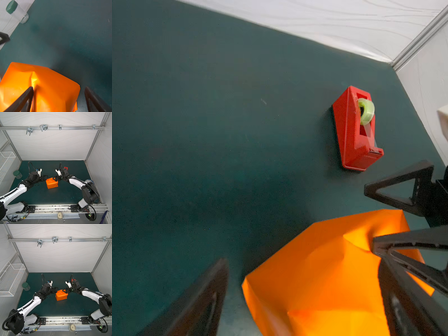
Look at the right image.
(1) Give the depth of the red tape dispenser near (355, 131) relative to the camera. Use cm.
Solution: Roughly 34.2 centimetres
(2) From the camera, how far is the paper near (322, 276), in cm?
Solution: Roughly 13.9 centimetres
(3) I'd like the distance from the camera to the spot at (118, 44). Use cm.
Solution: Roughly 29.3 centimetres
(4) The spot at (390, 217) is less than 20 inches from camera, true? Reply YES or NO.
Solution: YES
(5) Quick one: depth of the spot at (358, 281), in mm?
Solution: Roughly 134 millimetres
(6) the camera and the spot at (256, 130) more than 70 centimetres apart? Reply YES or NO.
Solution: NO
